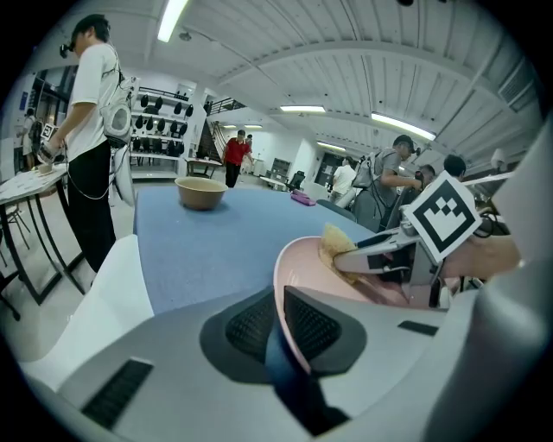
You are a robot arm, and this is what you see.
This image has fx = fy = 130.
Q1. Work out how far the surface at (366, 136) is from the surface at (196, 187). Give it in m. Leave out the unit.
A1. 4.541

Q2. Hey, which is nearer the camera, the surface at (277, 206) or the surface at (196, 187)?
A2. surface at (196, 187)

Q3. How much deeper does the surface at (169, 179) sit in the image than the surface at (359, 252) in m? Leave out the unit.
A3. 2.526

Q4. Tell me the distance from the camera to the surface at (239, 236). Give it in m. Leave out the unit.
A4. 0.217

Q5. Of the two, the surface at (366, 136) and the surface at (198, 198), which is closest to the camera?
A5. surface at (198, 198)

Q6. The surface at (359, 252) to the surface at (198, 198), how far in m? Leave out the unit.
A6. 0.287

